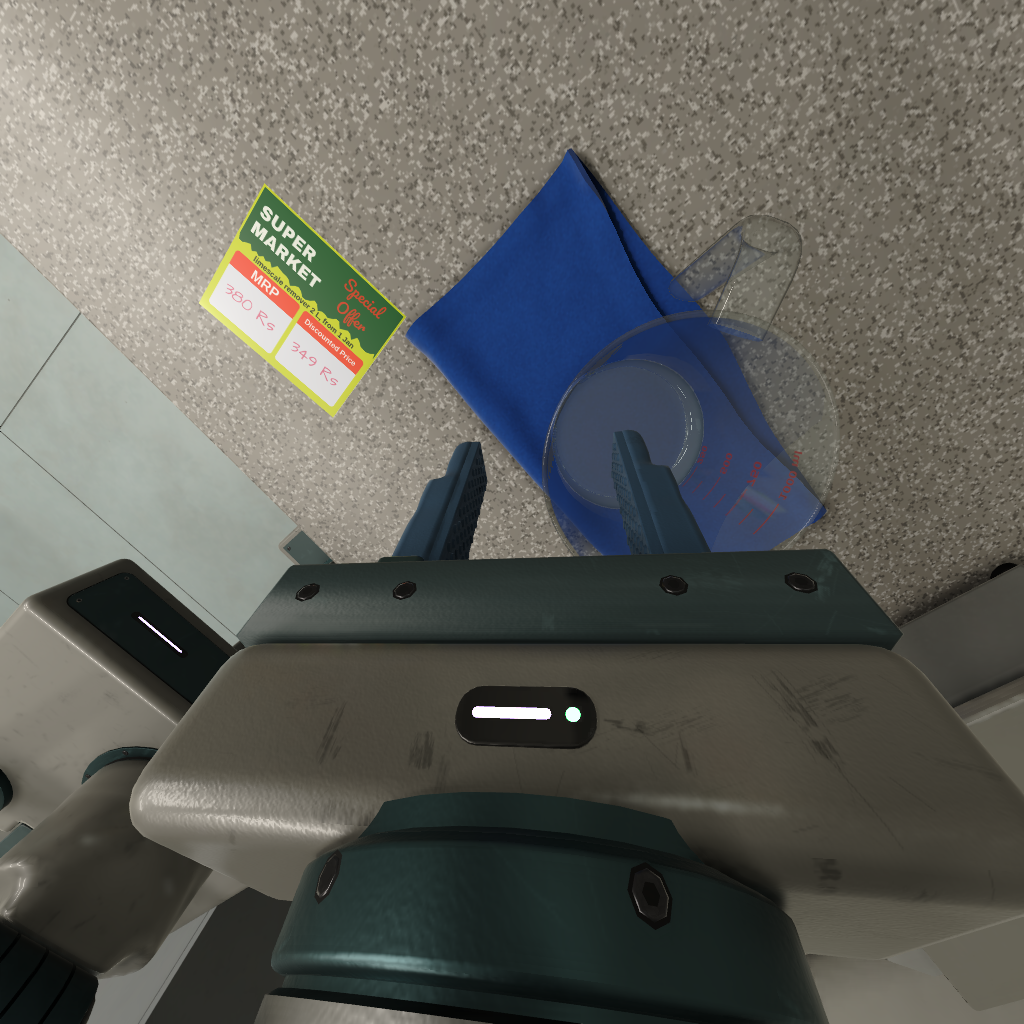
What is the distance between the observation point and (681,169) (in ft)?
0.831

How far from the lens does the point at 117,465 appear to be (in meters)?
1.320

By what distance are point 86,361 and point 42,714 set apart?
141.9 cm

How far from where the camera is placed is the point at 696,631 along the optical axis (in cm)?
6.1

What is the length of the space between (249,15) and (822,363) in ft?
1.456

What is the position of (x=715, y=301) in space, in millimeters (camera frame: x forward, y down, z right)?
(275, -150, 145)

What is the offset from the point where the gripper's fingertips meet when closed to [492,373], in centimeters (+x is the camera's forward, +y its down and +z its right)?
(12.7, -8.1, -2.9)

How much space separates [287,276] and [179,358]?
0.376 ft

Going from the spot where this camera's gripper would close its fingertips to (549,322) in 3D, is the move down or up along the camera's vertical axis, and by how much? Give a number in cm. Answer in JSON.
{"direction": "up", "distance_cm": 11.3}

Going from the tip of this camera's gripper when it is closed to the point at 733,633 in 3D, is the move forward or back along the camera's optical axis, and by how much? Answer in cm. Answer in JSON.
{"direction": "back", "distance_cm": 10.2}

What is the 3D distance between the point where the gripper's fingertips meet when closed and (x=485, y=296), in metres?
0.176

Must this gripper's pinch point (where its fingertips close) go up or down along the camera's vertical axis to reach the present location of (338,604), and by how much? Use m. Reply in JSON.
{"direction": "down", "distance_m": 0.041}

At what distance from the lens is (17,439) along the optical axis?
1.312 meters

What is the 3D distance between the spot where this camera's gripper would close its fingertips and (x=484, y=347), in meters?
0.162

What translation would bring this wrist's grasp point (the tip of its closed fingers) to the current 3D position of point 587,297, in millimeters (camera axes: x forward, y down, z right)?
(110, -128, 38)

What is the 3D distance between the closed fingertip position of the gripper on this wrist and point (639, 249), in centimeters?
20.1

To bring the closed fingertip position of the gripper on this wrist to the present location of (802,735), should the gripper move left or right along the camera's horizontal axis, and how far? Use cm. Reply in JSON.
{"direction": "right", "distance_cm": 2.1}

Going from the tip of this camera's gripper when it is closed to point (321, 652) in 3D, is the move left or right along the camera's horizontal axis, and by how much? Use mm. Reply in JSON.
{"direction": "left", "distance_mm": 47}

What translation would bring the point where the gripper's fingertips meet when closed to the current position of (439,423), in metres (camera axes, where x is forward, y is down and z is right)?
(0.151, -0.049, -0.073)

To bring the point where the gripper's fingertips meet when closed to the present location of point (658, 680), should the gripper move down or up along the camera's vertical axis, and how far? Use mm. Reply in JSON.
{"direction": "down", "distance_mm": 46}
